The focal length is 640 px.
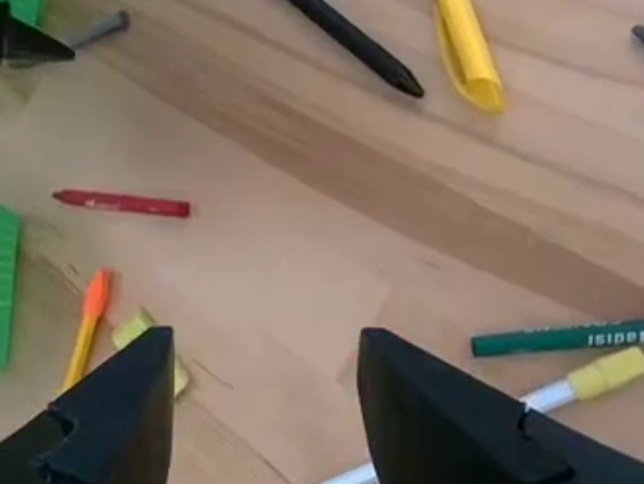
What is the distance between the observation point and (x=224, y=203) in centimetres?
30.6

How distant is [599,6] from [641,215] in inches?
3.23

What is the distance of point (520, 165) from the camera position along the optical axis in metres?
0.27

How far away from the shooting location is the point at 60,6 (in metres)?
0.36

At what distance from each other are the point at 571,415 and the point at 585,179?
0.09m

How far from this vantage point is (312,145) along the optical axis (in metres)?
0.30

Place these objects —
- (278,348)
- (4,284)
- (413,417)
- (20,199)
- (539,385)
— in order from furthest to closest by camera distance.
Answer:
(20,199) > (4,284) > (278,348) > (539,385) > (413,417)

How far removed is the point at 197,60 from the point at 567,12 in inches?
6.59

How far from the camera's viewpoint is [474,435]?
7.3 centimetres

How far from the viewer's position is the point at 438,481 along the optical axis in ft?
0.27

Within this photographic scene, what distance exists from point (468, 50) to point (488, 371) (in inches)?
4.94

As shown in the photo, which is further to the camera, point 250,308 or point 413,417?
point 250,308

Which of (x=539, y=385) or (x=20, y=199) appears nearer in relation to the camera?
(x=539, y=385)

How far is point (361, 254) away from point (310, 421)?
7.4 centimetres

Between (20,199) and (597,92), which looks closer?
(597,92)

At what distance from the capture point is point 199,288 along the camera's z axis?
304mm

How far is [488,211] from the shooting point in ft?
0.88

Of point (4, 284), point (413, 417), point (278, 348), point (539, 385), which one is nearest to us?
point (413, 417)

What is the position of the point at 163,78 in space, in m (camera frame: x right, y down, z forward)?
(-0.083, -0.086, 0.329)

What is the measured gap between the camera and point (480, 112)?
274 mm

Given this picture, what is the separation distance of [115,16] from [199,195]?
4.67 inches

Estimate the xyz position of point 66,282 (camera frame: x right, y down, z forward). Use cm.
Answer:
(-13.8, 2.2, 33.1)

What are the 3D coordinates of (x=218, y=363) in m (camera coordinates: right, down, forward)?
(-0.048, 0.056, 0.294)
